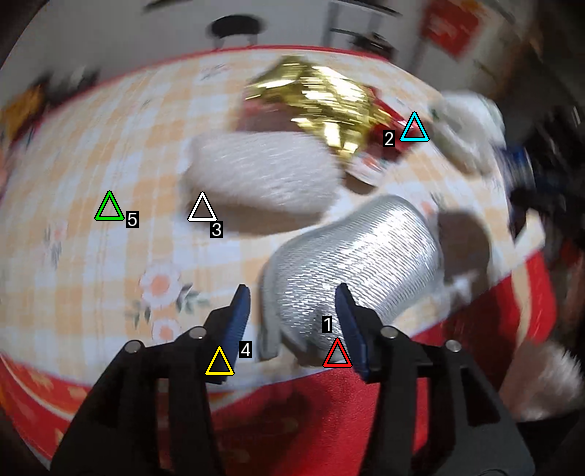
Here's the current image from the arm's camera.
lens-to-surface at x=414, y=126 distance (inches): 8
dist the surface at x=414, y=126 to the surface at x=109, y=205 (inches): 13
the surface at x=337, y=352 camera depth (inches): 5
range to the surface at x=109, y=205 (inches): 7
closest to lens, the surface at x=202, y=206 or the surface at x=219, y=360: surface at x=219, y=360
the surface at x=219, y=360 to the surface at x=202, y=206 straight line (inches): 6
